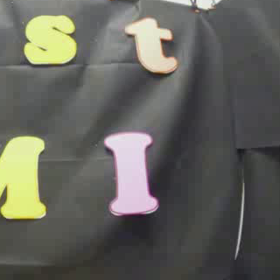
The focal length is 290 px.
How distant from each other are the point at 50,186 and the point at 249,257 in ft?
2.662

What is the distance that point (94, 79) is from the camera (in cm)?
101.5

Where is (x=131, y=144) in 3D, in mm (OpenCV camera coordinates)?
(-29, 19, 981)

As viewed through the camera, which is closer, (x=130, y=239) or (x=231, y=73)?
(x=130, y=239)

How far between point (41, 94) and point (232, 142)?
2.505 feet

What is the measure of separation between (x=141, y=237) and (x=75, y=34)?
890 mm

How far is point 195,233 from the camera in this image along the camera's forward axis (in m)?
0.975

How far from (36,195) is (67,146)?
215 mm

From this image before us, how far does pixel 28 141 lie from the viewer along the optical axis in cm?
88.9

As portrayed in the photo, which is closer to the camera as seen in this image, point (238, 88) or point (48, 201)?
point (48, 201)

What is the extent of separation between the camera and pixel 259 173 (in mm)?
1004

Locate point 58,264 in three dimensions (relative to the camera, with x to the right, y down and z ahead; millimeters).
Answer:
(-236, 452, 794)

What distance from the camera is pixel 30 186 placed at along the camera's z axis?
0.848 m

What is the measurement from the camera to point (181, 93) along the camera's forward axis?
1.087 m

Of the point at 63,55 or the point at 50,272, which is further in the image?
the point at 63,55

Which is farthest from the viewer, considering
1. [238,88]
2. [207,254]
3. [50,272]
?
[238,88]

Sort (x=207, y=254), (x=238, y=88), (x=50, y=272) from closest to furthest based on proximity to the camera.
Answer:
1. (x=50, y=272)
2. (x=207, y=254)
3. (x=238, y=88)

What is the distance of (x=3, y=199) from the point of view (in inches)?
31.99

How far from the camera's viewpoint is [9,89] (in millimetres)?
908

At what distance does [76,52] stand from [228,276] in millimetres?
1143

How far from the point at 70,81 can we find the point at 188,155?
0.520 m

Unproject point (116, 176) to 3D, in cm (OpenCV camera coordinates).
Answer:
(-7.7, 13.7, 93.7)

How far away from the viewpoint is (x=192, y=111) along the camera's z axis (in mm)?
1101
